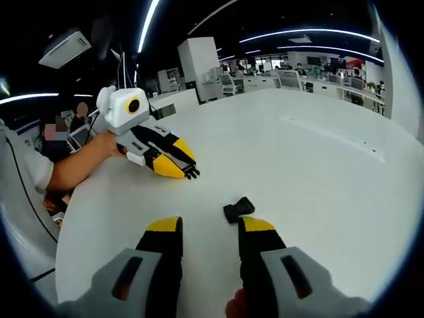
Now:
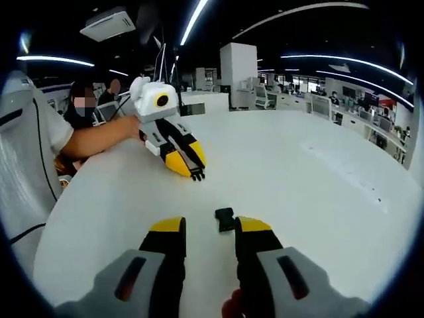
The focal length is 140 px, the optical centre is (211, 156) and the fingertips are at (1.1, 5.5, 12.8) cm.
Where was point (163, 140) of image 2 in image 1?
[145, 146]
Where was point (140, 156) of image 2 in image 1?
[125, 172]
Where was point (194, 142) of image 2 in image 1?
[177, 140]
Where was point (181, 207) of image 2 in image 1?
[181, 209]
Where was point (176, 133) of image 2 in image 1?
[156, 136]
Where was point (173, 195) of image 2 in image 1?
[171, 200]
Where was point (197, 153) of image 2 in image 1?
[183, 151]
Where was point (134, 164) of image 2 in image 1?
[121, 181]
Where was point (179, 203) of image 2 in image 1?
[179, 206]
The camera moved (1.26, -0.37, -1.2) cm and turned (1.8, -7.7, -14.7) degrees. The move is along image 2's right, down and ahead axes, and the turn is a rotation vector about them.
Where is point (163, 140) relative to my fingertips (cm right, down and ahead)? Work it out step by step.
In image 1: (145, 146)
Lens distortion: small
Corrected for the turn = (145, 146) rotated by (-1.8, 7.7, 14.7) degrees = (171, 138)
Shift in x = 171 - 163 = 8 px, too small to triangulate
Depth by eye ~ 24.0 cm
Right of the camera ~ -8.8 cm
Down from the camera ~ -3.0 cm
From the fingertips = (right, down, depth) - fingertips = (-8.8, -3.0, 24.0) - (1.1, 5.5, 12.8) = (-9.9, -8.5, 11.2) cm
Between the fingers? no
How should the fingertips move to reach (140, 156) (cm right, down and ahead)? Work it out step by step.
In image 1: (125, 172)
Lens distortion: too large to triangulate
Depth by eye ~ 30.1 cm
Right of the camera ~ -17.1 cm
Down from the camera ~ -0.2 cm
From the fingertips = (right, down, depth) - fingertips = (-17.1, -0.2, 30.1) - (1.1, 5.5, 12.8) = (-18.2, -5.7, 17.3) cm
Between the fingers? no
